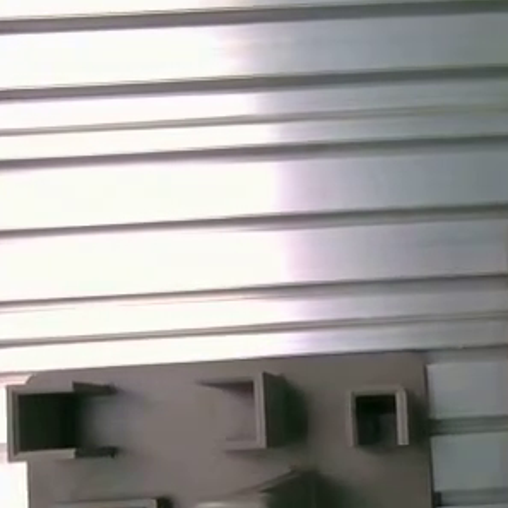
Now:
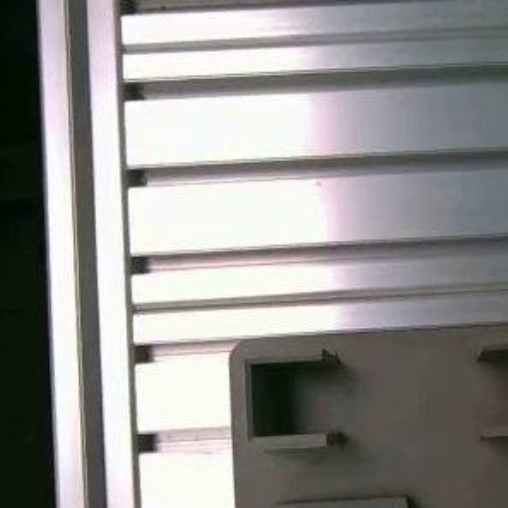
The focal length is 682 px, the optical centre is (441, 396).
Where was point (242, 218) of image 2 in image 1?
[39, 273]
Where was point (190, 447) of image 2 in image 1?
[0, 457]
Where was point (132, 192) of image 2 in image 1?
out of view
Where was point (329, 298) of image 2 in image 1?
[112, 338]
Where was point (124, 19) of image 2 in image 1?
out of view
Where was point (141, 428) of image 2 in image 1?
out of view
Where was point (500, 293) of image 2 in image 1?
[246, 333]
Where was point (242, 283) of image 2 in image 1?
[39, 325]
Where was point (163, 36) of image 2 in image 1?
out of view
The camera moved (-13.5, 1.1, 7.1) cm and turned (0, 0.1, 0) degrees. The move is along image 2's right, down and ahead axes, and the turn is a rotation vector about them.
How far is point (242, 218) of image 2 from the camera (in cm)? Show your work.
Same point in image 1: (39, 273)
Lens distortion: too large to triangulate
Depth by eye ≈ 30.5 cm
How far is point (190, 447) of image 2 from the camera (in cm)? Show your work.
Same point in image 1: (0, 457)
Lens distortion: too large to triangulate
Depth by eye ≈ 30.3 cm
